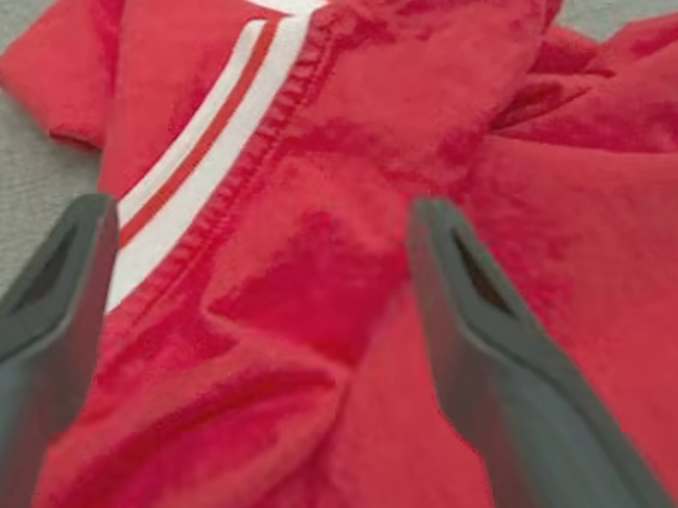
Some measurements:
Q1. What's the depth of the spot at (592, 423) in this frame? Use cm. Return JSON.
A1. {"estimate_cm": 7.7}

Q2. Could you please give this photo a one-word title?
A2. Crumpled

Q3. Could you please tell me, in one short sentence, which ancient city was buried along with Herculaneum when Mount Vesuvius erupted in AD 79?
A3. Pompeii was buried by that eruption.

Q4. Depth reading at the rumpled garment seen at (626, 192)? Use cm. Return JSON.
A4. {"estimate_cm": 18.9}

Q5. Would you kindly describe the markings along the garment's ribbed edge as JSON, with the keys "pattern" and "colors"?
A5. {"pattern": "stripes", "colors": ["white", "red"]}

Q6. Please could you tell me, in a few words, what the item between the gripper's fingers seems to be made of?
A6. Soft woven or knitted fabric

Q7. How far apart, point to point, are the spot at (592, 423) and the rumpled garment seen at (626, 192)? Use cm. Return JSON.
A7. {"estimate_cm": 12.6}

